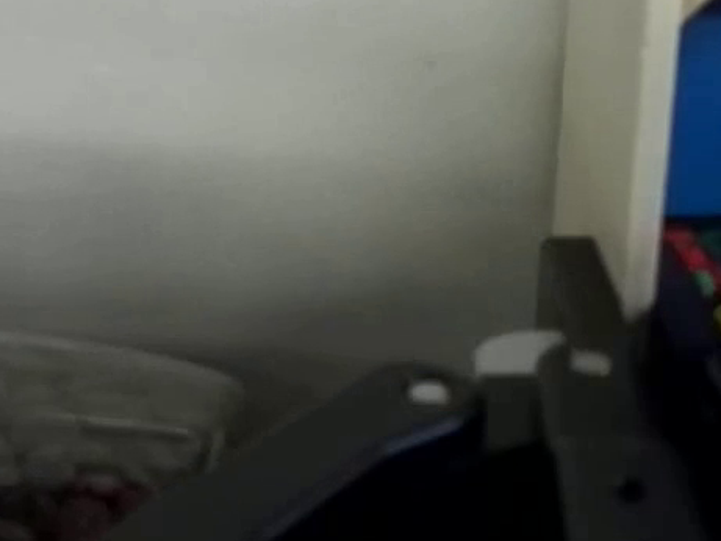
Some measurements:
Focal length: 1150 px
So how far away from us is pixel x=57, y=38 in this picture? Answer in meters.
0.207 meters.
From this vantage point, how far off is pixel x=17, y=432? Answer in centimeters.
16.3 centimeters.
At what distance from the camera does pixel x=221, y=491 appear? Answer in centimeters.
10.6 centimeters.
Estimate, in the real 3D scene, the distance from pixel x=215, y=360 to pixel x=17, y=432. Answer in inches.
3.3 inches.
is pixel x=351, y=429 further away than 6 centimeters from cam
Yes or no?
Yes.
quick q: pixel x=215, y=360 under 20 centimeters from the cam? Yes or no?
No.
